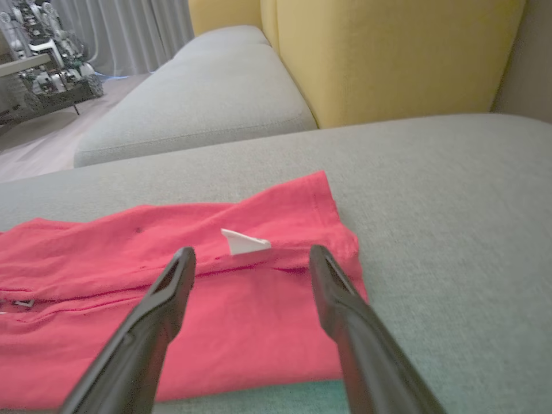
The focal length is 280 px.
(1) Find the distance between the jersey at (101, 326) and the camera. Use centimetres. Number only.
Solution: 17.4
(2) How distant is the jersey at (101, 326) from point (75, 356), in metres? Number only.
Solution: 0.022
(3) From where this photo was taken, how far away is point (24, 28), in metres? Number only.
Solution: 2.079
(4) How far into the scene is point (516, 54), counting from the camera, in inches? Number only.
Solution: 19.8
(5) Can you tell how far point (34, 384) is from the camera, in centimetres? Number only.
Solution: 14.7
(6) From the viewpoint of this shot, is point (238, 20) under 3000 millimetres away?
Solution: Yes
